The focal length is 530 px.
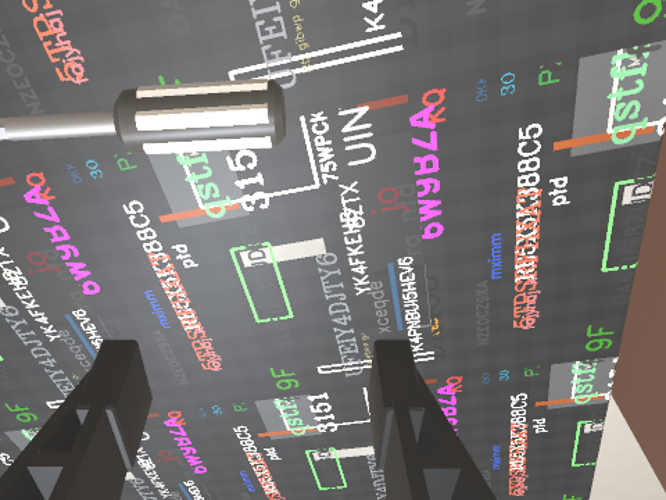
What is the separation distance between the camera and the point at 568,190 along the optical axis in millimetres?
248

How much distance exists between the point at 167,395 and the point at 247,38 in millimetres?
228

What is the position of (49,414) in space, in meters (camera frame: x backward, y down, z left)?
(-0.338, 0.110, 0.189)

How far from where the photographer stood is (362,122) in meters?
0.223

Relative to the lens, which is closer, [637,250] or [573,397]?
[637,250]

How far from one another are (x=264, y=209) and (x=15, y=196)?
0.117 meters

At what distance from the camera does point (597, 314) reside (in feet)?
0.970

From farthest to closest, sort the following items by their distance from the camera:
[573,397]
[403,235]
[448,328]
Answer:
1. [573,397]
2. [448,328]
3. [403,235]

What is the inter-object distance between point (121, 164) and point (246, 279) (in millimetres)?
85

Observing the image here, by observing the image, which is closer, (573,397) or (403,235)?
(403,235)

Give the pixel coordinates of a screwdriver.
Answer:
(168, 118)

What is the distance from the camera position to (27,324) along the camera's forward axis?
287mm

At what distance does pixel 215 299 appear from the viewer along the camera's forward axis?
0.280 metres

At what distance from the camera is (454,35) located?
0.204 meters

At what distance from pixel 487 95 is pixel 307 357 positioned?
174 mm

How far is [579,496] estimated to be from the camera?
0.410 meters

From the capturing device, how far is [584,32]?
0.206 m

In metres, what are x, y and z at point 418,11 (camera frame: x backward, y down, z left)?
(-0.198, -0.088, -0.031)
